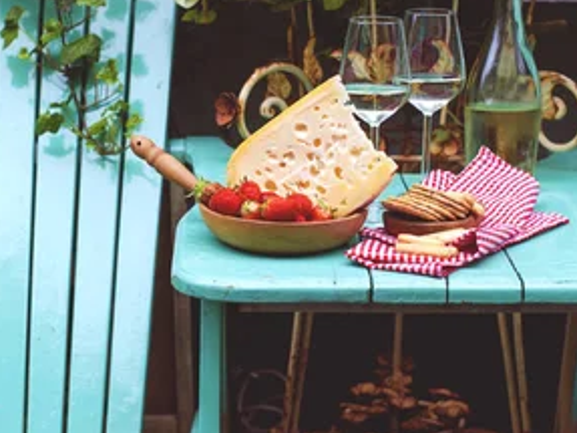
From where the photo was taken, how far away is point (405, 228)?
1.82 metres

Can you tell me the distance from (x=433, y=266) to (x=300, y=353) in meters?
0.85

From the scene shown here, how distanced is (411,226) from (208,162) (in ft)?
1.72

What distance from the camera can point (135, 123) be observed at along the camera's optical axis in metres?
2.32

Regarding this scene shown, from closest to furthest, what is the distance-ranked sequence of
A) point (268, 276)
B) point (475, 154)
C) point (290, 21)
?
point (268, 276) < point (475, 154) < point (290, 21)

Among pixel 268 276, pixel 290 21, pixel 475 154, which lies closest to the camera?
pixel 268 276

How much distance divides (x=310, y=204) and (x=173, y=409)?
117 cm

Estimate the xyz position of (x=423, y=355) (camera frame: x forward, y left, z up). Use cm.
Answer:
(292, -26, -27)

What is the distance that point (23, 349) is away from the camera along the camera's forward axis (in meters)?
2.26

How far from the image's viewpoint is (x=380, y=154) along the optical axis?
1.80 m

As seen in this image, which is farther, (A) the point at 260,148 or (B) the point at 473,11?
(B) the point at 473,11

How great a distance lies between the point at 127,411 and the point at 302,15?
2.46 ft

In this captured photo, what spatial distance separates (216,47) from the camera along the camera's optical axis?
2.72 metres

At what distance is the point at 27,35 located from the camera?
2367mm

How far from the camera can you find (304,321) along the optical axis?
2.48 meters

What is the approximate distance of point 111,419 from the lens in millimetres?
2234

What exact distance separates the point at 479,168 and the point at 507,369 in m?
0.57

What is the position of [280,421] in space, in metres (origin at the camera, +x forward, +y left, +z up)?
(2.89, 0.02, -0.40)

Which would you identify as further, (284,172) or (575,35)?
(575,35)

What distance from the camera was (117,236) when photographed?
91.0 inches

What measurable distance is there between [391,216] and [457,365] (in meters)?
1.15

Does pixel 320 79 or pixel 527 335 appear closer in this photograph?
pixel 320 79

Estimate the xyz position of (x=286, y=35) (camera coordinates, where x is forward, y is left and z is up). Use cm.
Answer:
(268, 0, 33)
